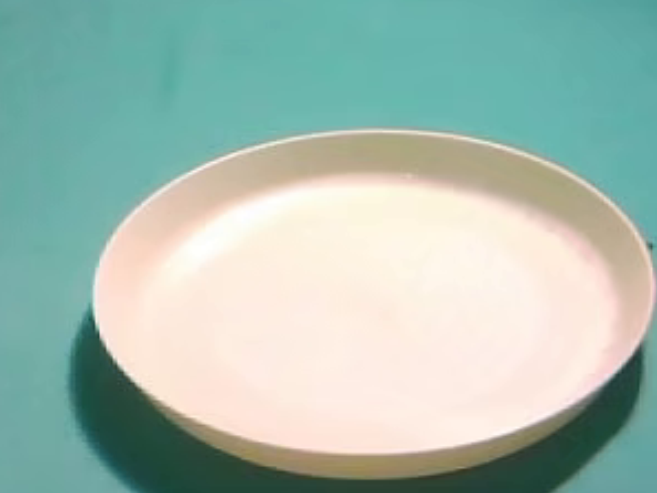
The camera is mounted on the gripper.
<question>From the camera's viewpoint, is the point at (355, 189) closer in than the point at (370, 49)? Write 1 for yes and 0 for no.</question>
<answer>1</answer>
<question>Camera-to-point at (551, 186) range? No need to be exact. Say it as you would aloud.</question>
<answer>Forty-one centimetres.</answer>
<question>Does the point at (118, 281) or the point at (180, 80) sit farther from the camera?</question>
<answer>The point at (180, 80).</answer>
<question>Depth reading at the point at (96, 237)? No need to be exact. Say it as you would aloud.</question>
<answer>Forty-three centimetres.</answer>
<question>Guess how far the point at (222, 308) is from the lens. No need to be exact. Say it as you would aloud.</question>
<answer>Thirty-eight centimetres.</answer>
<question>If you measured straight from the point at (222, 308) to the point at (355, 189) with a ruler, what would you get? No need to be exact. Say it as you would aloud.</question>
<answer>Nine centimetres.</answer>
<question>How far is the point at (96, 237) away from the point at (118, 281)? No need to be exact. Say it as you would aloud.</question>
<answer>Six centimetres.</answer>
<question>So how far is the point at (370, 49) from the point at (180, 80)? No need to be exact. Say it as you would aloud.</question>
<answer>Ten centimetres.</answer>
